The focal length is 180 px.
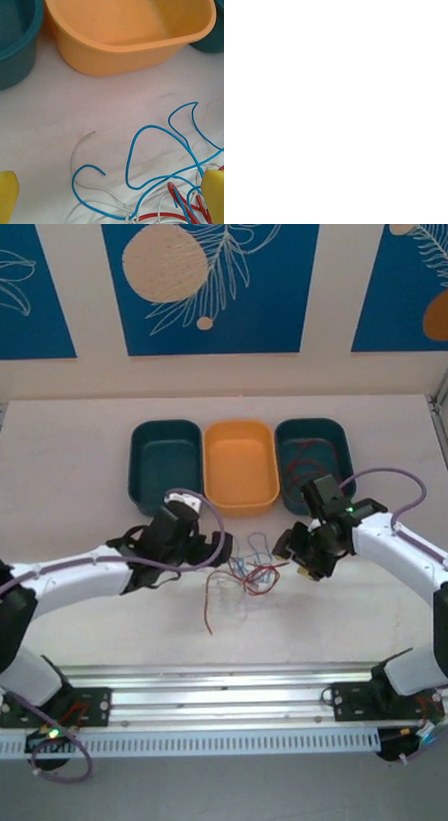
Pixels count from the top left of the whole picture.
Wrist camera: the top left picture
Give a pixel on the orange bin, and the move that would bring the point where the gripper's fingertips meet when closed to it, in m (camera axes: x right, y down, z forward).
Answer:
[110,61], offset (0.000, -0.078, 0.064)

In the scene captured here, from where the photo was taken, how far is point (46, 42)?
7.55 inches

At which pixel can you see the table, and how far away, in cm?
(27, 131), 16.1 cm

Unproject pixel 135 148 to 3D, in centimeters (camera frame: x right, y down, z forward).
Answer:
(2.3, 3.7, 18.4)

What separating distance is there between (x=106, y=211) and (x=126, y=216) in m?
0.020

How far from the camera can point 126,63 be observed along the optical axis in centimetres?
17.1

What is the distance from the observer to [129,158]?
0.180 metres

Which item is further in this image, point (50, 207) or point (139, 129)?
point (139, 129)

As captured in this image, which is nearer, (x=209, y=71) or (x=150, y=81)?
(x=150, y=81)

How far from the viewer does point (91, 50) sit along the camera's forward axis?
0.138 m

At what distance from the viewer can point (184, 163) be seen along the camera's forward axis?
0.639 feet

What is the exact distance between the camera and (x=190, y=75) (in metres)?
0.234

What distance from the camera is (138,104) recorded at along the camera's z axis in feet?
0.659

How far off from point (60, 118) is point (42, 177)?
53 mm

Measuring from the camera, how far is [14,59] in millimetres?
123

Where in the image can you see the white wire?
(75, 149)

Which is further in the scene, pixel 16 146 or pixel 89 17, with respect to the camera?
pixel 89 17

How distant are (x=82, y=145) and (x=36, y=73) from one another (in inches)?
3.32

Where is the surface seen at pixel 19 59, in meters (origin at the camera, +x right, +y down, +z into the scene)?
(-0.066, -0.037, 0.128)

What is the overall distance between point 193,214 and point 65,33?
0.617 feet

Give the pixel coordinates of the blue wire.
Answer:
(150, 126)
